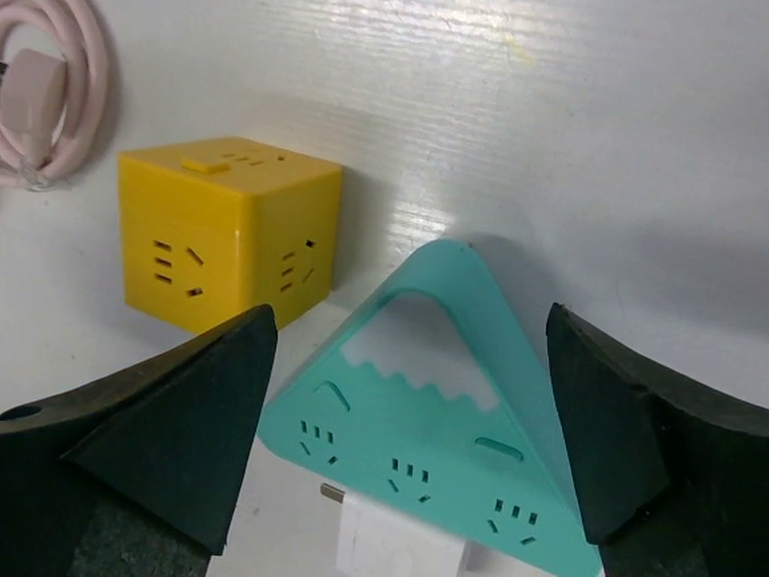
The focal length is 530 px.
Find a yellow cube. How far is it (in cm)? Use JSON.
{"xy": [227, 219], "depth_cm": 16.6}
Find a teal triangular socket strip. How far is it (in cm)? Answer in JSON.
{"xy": [423, 409], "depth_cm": 18.1}
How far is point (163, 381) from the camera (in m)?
0.091
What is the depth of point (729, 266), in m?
0.170
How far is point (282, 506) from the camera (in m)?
0.291
